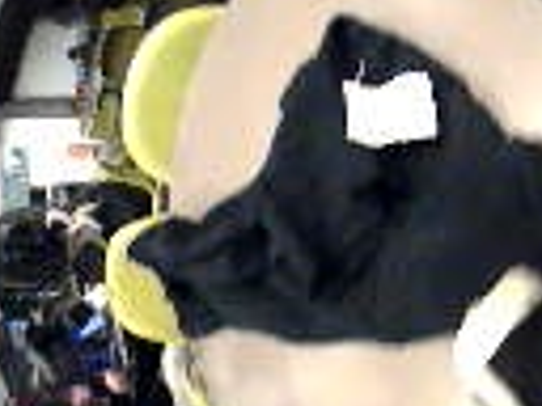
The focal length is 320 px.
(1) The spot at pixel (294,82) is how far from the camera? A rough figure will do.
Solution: That's 29 cm.
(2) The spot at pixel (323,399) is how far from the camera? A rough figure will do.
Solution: That's 29 cm.
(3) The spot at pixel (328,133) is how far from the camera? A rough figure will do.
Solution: That's 24 cm.
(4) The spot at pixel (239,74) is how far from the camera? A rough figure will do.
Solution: That's 45 cm.
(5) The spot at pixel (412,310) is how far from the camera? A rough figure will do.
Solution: That's 17 cm.
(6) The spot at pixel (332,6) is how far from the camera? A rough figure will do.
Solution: That's 31 cm.
